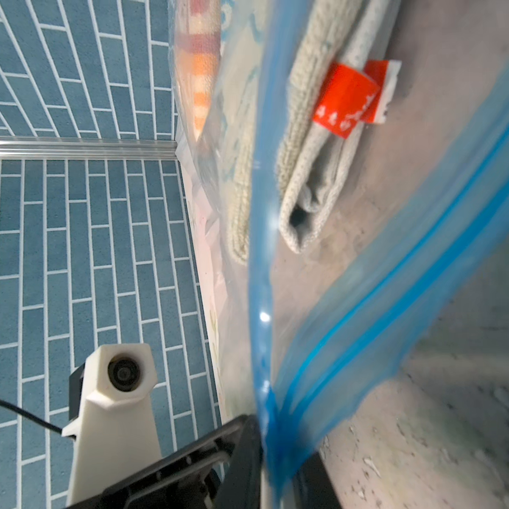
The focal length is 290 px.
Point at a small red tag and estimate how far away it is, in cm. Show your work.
Position in the image: (348, 94)
Opposite edges: (321, 90), (365, 111)
Apparent size = sqrt((365 - 321)^2 + (111 - 90)^2) = 49 px
True size: about 1.4 cm
Depth = focal length * true size / apparent size = 290 * 1.4 / 49 = 8.3 cm
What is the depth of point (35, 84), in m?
0.536
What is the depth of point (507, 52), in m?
0.064
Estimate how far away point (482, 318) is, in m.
0.075
